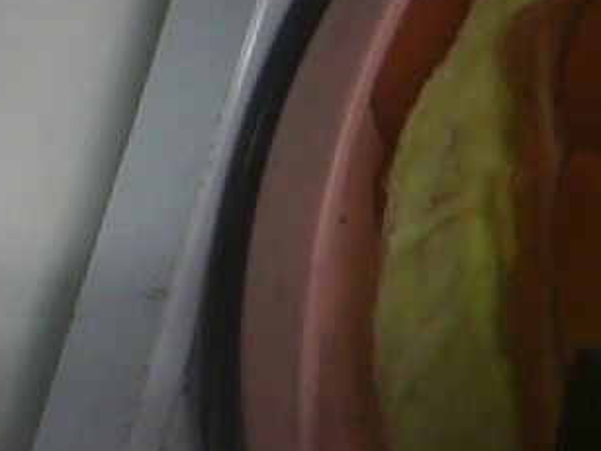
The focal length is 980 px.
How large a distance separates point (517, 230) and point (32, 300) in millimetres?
102

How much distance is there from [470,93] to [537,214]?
0.026 m

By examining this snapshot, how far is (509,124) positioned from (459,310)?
0.036 metres

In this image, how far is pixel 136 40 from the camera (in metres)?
0.216

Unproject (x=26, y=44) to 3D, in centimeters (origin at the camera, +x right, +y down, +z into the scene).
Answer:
(-5.7, -3.8, 19.9)

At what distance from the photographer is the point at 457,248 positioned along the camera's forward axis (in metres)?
0.187

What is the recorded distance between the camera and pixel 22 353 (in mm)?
210

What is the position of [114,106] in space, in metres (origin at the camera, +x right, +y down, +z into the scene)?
(-0.041, -0.026, 0.215)

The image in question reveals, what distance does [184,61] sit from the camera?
7.65 inches

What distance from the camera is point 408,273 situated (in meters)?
0.188

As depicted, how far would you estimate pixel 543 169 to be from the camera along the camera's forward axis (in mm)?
186

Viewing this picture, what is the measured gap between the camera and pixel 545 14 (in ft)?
0.613

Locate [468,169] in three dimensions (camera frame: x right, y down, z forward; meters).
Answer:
(0.032, -0.011, 0.187)

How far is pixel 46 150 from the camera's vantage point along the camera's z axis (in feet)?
0.674

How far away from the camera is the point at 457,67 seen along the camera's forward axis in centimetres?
18.7
